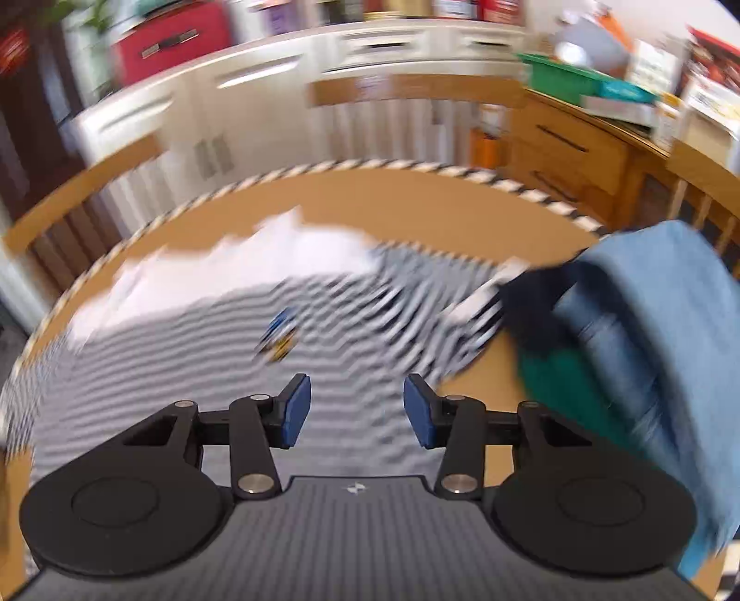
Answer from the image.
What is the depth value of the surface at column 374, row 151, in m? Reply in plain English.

It's roughly 1.159 m from the lens.

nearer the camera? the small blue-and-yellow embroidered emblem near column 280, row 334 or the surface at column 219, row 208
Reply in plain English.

Looks like the small blue-and-yellow embroidered emblem near column 280, row 334.

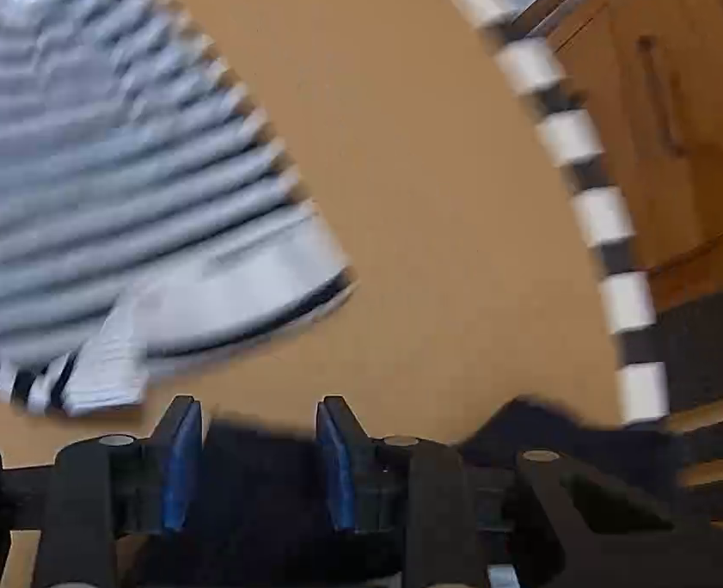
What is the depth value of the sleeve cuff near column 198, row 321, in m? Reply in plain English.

It's roughly 0.192 m from the lens.

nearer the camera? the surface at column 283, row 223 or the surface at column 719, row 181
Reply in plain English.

Looks like the surface at column 283, row 223.

